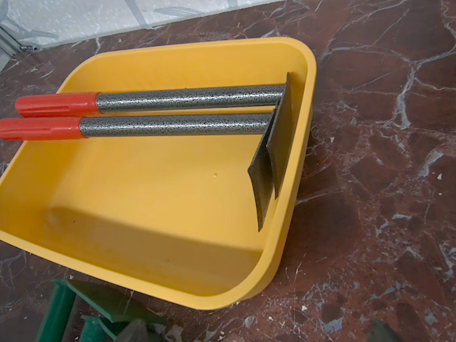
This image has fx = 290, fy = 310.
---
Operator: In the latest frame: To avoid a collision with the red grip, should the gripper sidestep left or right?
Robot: Right.
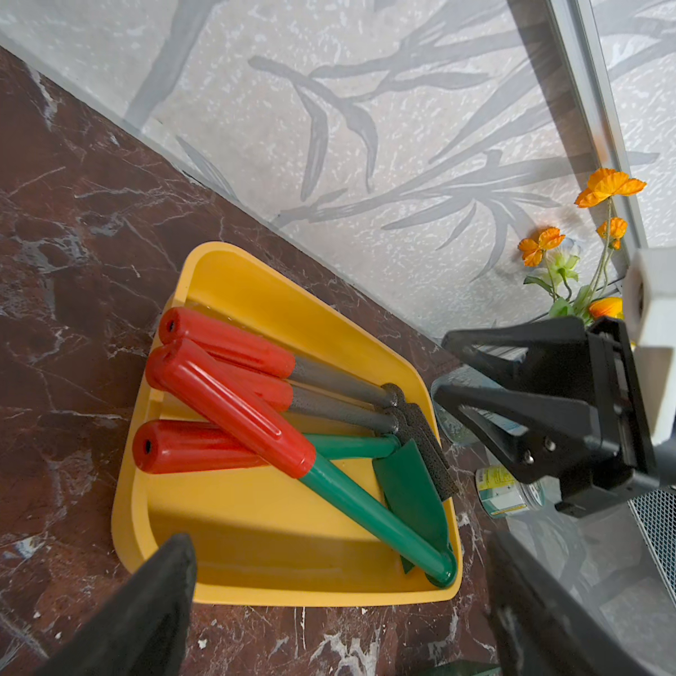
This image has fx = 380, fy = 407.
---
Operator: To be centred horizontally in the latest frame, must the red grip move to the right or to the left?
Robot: Right.
